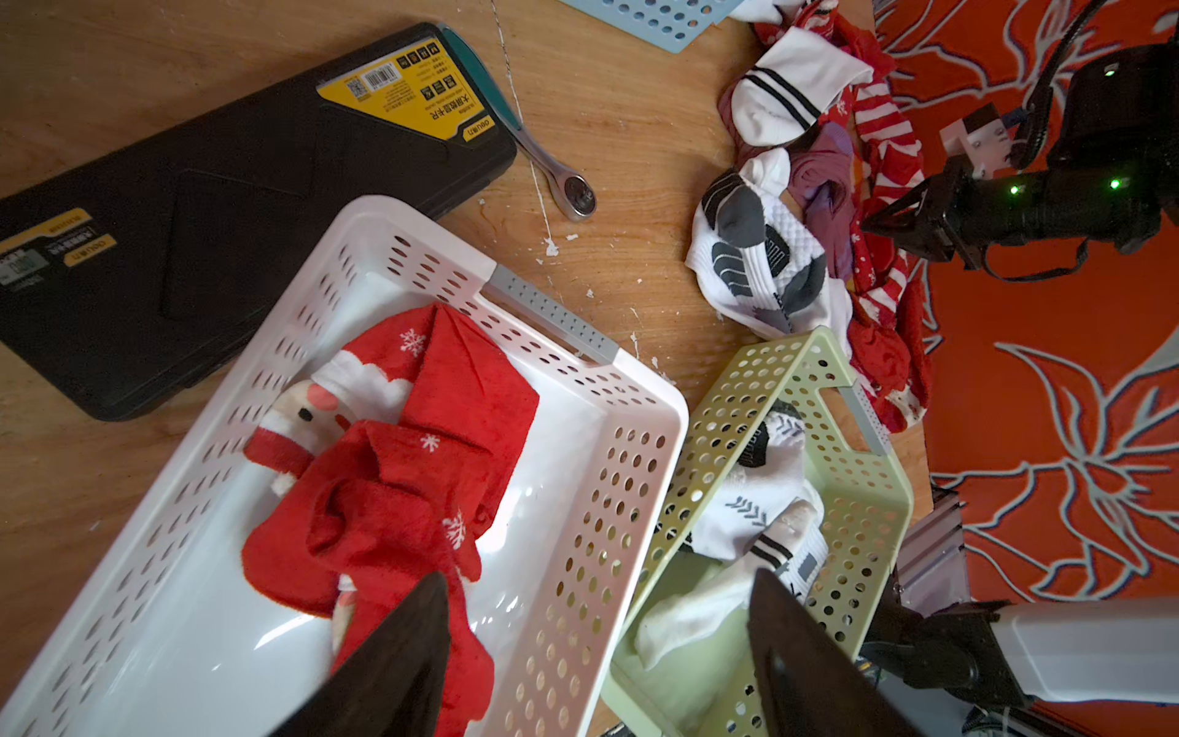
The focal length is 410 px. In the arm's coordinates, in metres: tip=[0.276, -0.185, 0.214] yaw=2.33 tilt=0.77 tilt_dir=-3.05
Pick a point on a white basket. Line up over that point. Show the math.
White basket: pixel (174, 653)
Spot straight below the gripper: (451, 482)
Gap right in the picture ≈ -0.116 m
Gap up in the picture ≈ -0.070 m
Picture right, in the arm's axes = (cos(yaw), sin(yaw)) = (cos(2.33), sin(2.33)) = (-0.688, 0.725)
Picture up, in the arm's axes = (-sin(yaw), cos(yaw)) = (-0.725, -0.688)
Move = gap right × picture right + gap up × picture up = -0.116 × (-0.688, 0.725) + (-0.070) × (-0.725, -0.688) = (0.131, -0.036) m
Target = tip + move = (0.276, -0.185) + (0.131, -0.036) = (0.407, -0.221) m
Length of the move = √(0.131² + (-0.036)²) = 0.136 m
Already lined up (within 0.02 m)? 0.136 ≥ 0.02, so no
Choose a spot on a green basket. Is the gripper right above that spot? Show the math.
Green basket: pixel (694, 694)
Spot straight below the gripper: (451, 482)
Gap right in the picture ≈ 0.212 m
Gap up in the picture ≈ -0.190 m
Picture right, in the arm's axes = (cos(yaw), sin(yaw)) = (cos(2.33), sin(2.33)) = (-0.688, 0.725)
Picture up, in the arm's axes = (-sin(yaw), cos(yaw)) = (-0.725, -0.688)
Move = gap right × picture right + gap up × picture up = 0.212 × (-0.688, 0.725) + (-0.190) × (-0.725, -0.688) = (-0.008, 0.284) m
Target = tip + move = (0.276, -0.185) + (-0.008, 0.284) = (0.268, 0.099) m
Length of the move = √((-0.008)² + 0.284²) = 0.284 m
Lined up (within 0.02 m)? 0.284 ≥ 0.02, so no
